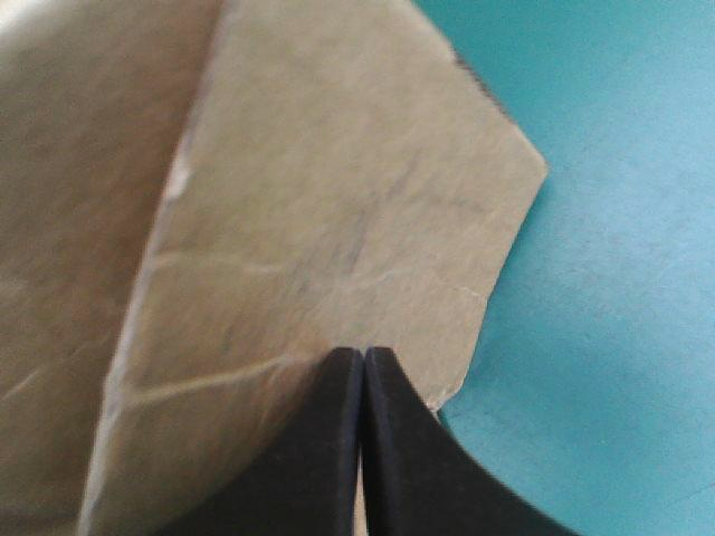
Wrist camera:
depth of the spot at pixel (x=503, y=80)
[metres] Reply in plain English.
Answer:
Looking through the camera, the spot at pixel (x=503, y=80) is about 0.252 metres away.
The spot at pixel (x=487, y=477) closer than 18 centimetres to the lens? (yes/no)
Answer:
yes
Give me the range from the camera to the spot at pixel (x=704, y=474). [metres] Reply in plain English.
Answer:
The camera is separated from the spot at pixel (x=704, y=474) by 0.203 metres.
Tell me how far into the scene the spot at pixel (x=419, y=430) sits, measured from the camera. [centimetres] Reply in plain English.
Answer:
From the lens, the spot at pixel (x=419, y=430) is about 8.5 centimetres away.
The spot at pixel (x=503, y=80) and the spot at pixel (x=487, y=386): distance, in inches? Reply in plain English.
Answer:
The direct distance between the spot at pixel (x=503, y=80) and the spot at pixel (x=487, y=386) works out to 5.4 inches.
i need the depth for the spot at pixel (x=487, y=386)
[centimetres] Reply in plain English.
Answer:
Relative to the camera, the spot at pixel (x=487, y=386) sits at a depth of 24.0 centimetres.
